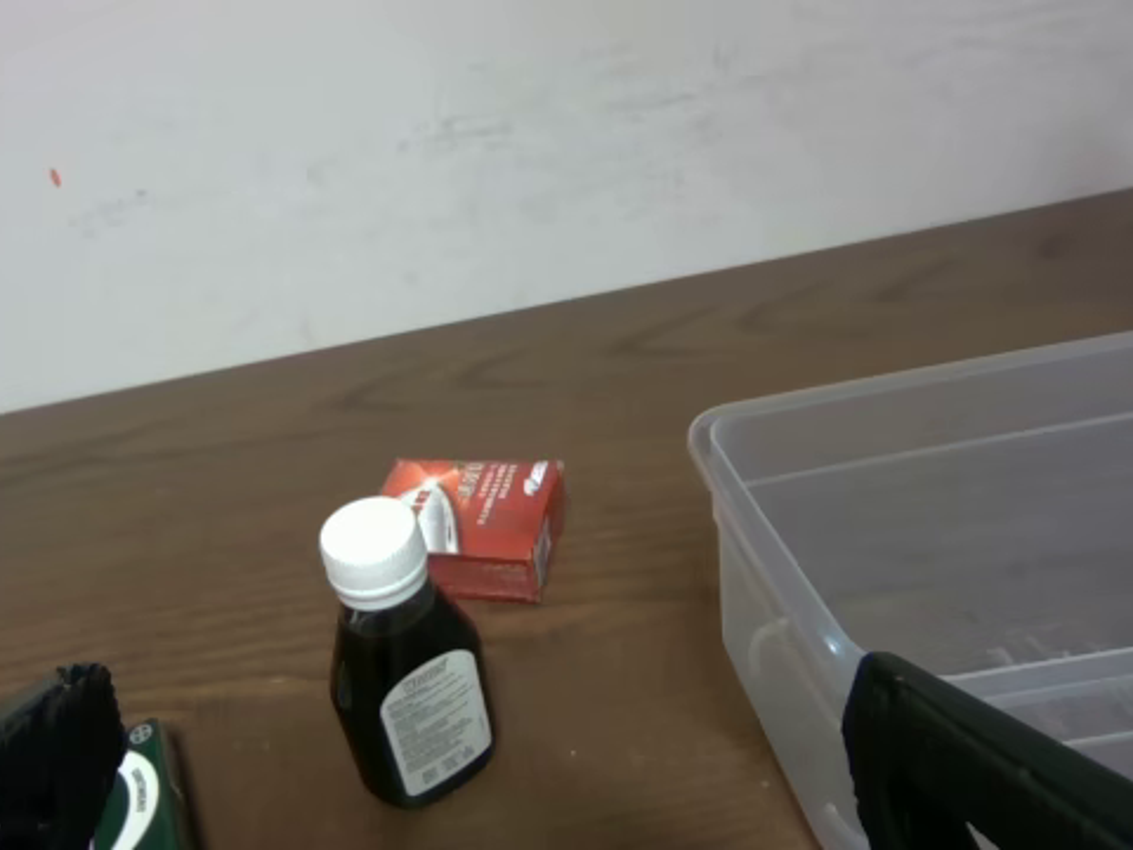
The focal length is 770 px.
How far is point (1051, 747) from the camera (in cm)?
6.8
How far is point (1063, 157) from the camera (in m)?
0.60
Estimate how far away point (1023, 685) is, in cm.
16.5
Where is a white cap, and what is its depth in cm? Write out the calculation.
Position in the image: (371, 534)
Opposite edges: (356, 501), (391, 606)
Apparent size = sqrt((391 - 356)**2 + (606 - 501)**2) = 111 px
Actual size ~ 3.3 cm
Distance from the camera = focal length * actual size / apparent size = 770 * 3.3 / 111 = 22.9 cm
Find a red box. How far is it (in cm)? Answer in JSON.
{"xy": [487, 504], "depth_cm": 35.1}
